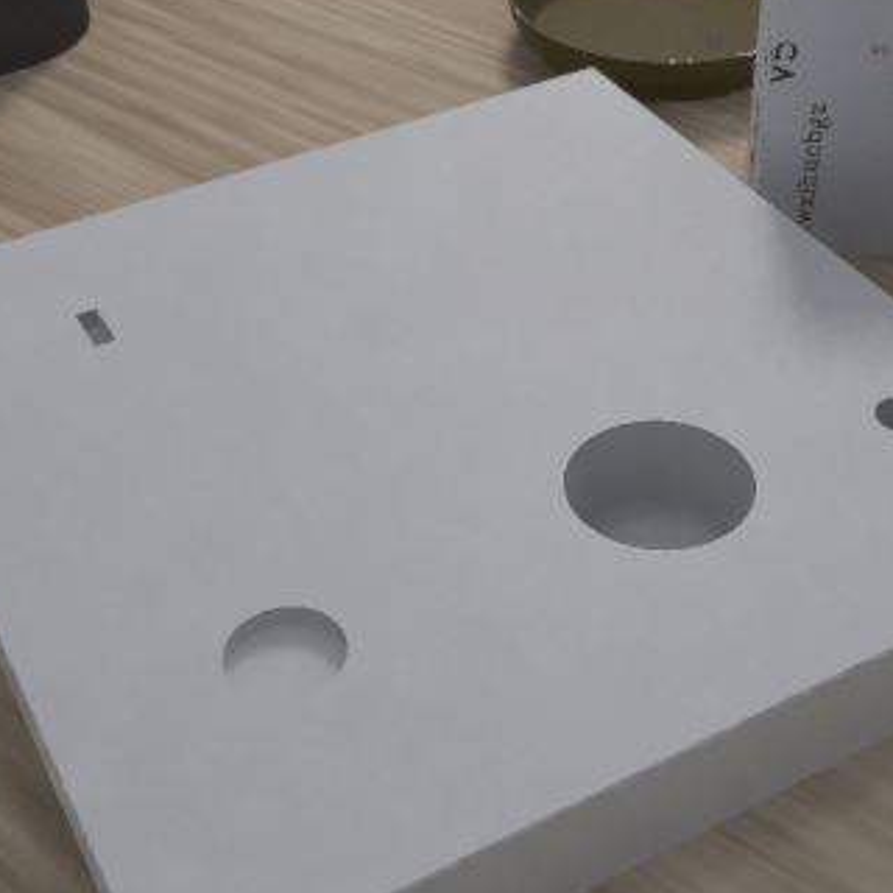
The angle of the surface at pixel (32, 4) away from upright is 0 deg.
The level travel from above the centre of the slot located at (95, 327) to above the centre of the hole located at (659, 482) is 4.8 inches.
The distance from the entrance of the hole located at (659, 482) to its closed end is 0.8 inches.
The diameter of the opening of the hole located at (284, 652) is 0.8 inches.
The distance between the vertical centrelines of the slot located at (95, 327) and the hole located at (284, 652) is 4.0 inches.
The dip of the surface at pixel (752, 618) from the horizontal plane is 0 deg.
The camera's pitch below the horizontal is 41 deg.
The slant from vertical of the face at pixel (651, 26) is 90 deg.
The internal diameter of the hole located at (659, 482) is 1.4 inches.
